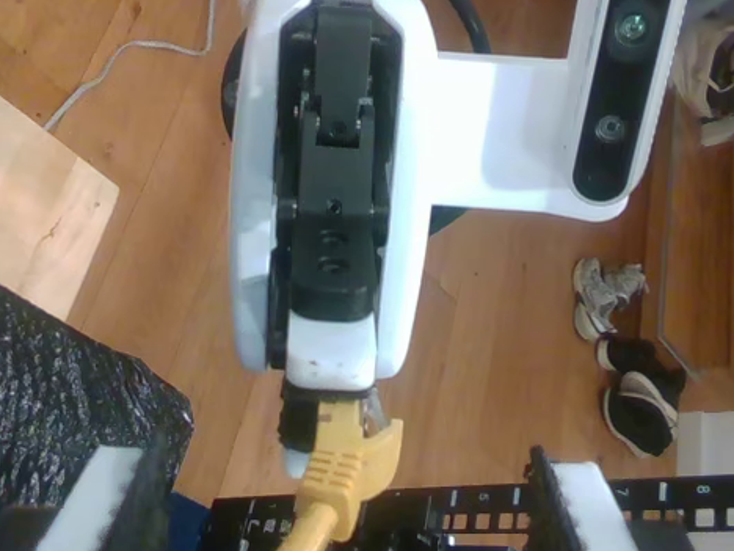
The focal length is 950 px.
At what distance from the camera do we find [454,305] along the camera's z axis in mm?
2580

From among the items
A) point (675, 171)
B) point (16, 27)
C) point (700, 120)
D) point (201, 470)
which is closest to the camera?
point (16, 27)

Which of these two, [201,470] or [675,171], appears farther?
[675,171]

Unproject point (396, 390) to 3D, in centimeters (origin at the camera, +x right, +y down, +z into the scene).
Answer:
(7.0, 27.8, 232.5)

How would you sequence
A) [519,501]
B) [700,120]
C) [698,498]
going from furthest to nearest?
1. [700,120]
2. [519,501]
3. [698,498]

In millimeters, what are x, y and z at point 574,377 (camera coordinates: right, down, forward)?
(657, 322, 3050)

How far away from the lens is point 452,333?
8.376 feet

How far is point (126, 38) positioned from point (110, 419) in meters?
1.41

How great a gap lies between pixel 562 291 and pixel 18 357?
8.626 ft

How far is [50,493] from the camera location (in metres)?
0.58

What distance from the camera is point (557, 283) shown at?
3.06 metres

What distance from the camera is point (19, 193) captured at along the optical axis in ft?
2.35

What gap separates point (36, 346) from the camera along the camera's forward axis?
590mm

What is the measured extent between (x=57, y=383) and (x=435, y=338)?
192.6 centimetres

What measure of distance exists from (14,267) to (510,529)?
0.40m

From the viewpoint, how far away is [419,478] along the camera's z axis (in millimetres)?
2347

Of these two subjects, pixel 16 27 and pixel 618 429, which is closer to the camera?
pixel 16 27

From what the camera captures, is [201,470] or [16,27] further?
[201,470]

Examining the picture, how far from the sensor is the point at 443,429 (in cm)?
245.4

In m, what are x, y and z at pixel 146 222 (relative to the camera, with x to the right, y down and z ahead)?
(-0.430, -0.104, 1.856)

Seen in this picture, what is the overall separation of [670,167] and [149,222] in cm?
230.0

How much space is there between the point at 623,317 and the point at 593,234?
0.994 feet

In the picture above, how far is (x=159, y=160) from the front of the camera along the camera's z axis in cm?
190.1
